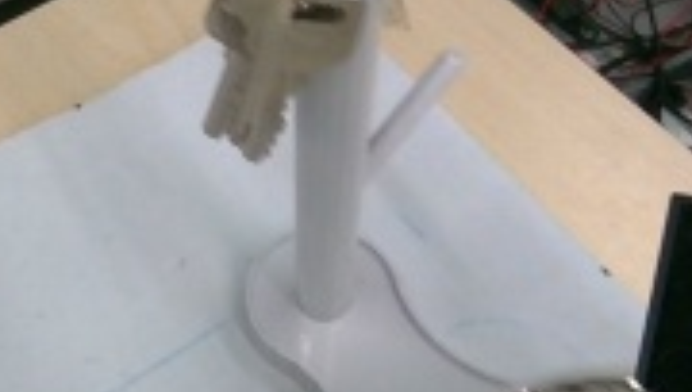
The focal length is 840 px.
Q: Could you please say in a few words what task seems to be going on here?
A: Handling keys at a white stand
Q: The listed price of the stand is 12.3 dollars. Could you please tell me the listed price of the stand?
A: 12.3 dollars
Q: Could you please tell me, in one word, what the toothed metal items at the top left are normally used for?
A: Unlocking
Q: Relative to the camera, is the spot at pixel [563, 186] farther off than the spot at pixel [232, 378]?
A: Yes
Q: What's the distance to the spot at pixel [263, 167] from the camera position? No need to be exact.
A: 37 cm
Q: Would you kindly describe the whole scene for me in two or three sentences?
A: A white stand with an upright post and an angled peg rises from a smooth, curvy base, and metal keys hang near the top of the post. The stand is on a white sheet with faint blue lines, laid over a light wooden surface. Tangled dark and red cables are visible in the top right corner, and a dark object is at the right edge.
Q: What distance is the spot at pixel [190, 213] from the camera at? No need to be exact.
A: 35 cm
Q: Between the white stand near [336, 121] and the spot at pixel [140, 390], which is further from where the shot was taken?
A: The spot at pixel [140, 390]
